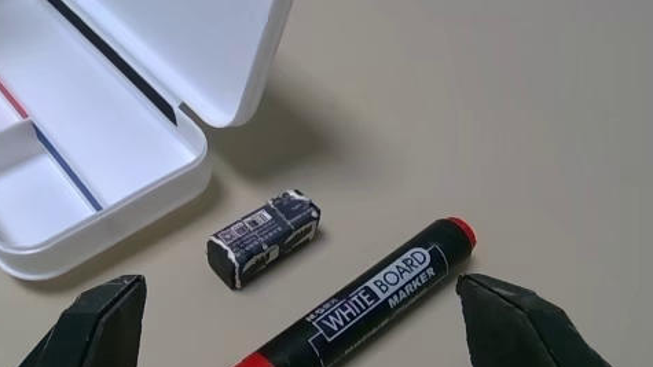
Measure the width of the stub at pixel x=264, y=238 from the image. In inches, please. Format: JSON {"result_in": 0.8}
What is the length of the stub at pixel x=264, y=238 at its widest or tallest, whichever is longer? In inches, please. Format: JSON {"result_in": 1.8}
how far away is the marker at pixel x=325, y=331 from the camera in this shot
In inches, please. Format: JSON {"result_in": 6.6}
